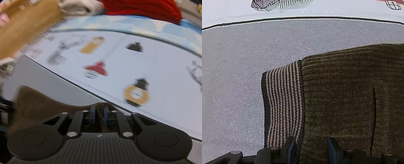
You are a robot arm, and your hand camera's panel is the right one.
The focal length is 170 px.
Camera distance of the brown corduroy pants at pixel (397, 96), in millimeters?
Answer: approx. 165 mm
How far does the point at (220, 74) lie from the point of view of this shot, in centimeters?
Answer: approx. 24.6 cm
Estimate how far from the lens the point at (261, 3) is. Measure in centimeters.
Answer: approx. 30.8 cm
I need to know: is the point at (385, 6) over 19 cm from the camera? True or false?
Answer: true
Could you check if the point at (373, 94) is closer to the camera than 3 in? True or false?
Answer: false
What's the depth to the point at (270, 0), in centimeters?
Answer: approx. 30.9 cm
